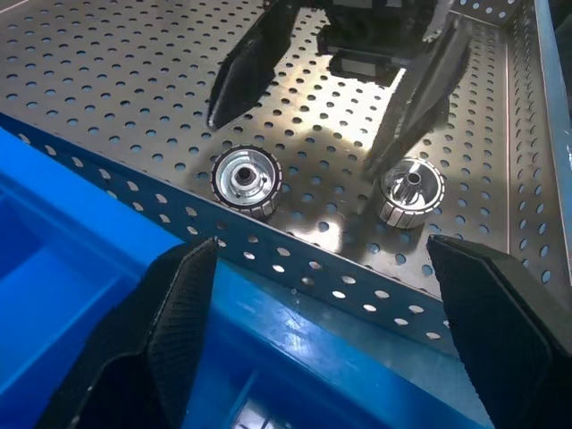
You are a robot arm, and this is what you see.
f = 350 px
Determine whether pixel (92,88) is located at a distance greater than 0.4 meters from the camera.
no
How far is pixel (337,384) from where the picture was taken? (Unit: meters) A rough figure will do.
around 0.09 meters
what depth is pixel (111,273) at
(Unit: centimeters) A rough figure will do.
around 12 centimeters
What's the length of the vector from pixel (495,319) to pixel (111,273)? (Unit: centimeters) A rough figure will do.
around 11 centimeters
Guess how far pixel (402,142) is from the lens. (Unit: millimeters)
around 126 millimeters
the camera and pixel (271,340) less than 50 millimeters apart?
no
